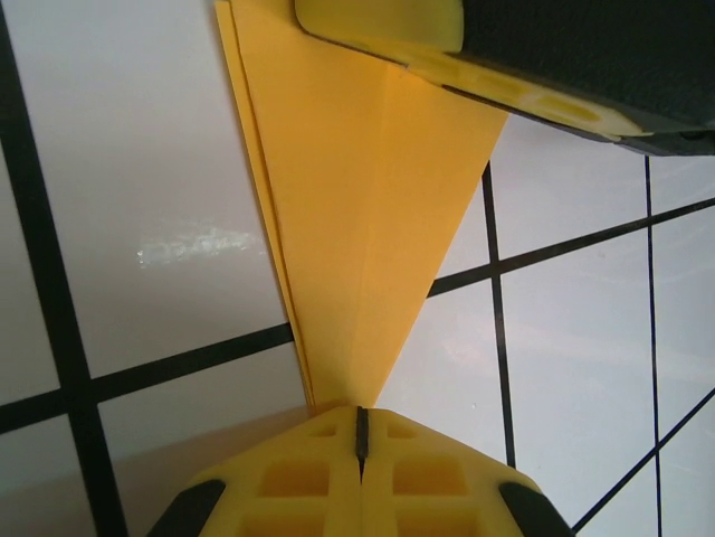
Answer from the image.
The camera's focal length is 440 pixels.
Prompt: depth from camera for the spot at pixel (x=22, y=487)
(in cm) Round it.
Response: 6 cm

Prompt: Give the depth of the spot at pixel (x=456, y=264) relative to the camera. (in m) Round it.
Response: 0.11 m

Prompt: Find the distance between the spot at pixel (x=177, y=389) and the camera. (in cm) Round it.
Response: 8 cm

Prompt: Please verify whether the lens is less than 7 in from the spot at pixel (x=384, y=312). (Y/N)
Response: Y

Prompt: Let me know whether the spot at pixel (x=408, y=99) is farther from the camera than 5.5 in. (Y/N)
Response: N

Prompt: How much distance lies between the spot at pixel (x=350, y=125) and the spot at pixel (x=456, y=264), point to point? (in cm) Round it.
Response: 4 cm

